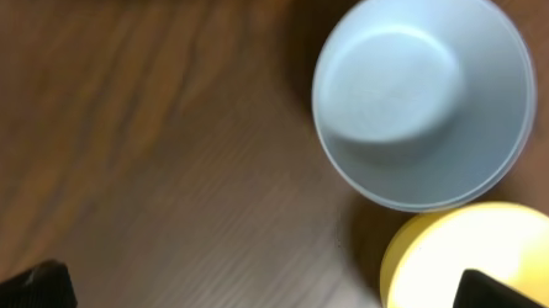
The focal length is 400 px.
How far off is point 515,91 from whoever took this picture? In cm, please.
approximately 22.9 cm
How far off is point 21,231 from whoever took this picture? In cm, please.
approximately 24.6 cm
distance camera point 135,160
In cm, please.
approximately 24.7 cm
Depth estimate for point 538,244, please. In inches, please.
approximately 9.8 in
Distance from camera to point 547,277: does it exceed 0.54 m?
no
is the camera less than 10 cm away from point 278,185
no
